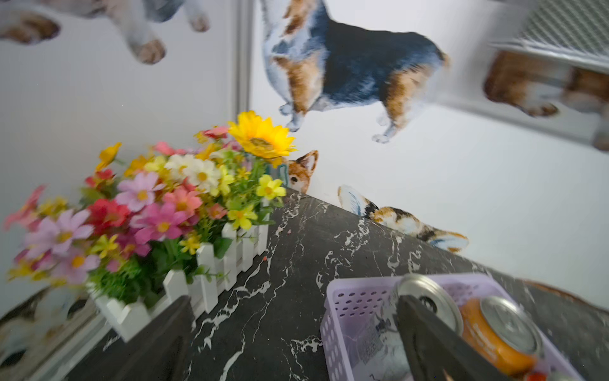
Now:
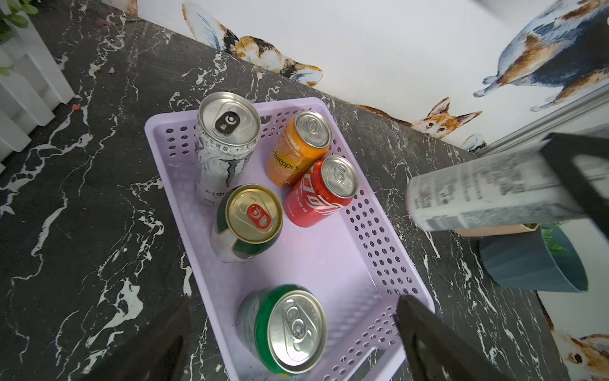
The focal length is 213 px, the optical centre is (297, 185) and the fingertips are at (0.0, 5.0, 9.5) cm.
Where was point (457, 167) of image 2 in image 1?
out of view
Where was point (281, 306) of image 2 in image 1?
out of view
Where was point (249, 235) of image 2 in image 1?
out of view
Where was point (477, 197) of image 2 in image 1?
out of view
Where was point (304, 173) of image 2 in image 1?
out of view
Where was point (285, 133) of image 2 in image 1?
[467, 321]
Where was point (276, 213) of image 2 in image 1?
out of view
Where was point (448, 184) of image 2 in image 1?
out of view
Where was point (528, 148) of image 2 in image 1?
out of view
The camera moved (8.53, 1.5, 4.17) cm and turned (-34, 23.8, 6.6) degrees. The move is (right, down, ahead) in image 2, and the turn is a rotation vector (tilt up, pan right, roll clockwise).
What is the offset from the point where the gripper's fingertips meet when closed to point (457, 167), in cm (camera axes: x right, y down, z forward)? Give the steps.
Same point in image 1: out of view, so can't triangulate
Depth: about 21.6 cm
Right of the camera = (x - centre x) * depth / focal length = (457 - 297) * 21.6 / 213 = 16.2 cm
Down from the camera = (y - centre y) * depth / focal length = (167 - 185) * 21.6 / 213 = -1.8 cm
Offset = (right, down, depth) - fingertips = (16.2, -1.8, 21.6) - (0.0, 5.0, 9.5) = (16.2, -6.8, 12.1) cm
Would the fingertips close on that exact spot? no
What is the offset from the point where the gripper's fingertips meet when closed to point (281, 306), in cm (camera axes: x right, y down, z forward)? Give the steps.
Same point in image 1: out of view, so can't triangulate
Depth: about 18.1 cm
Right of the camera: about -1.4 cm
Down from the camera: about 9.6 cm
Offset = (right, down, depth) - fingertips = (-1.4, 9.6, 18.1) - (0.0, 5.0, 9.5) = (-1.4, 4.6, 8.6) cm
Would the fingertips close on that exact spot? no
